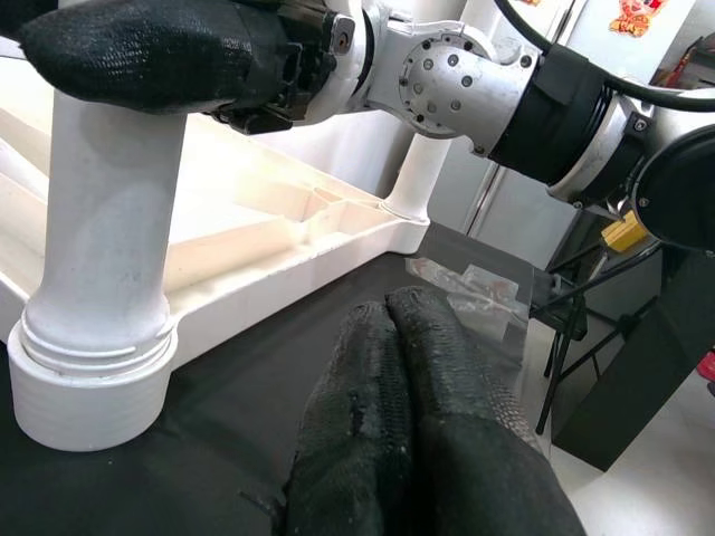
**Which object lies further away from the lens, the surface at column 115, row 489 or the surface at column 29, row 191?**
the surface at column 29, row 191

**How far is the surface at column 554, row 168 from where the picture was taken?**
~233 mm

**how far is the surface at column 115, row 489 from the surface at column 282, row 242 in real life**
~210 mm

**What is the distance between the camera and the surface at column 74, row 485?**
~179 mm

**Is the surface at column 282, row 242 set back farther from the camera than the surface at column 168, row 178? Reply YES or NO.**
YES

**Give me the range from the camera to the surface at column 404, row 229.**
~502 mm

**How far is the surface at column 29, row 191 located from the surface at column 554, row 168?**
~267 mm

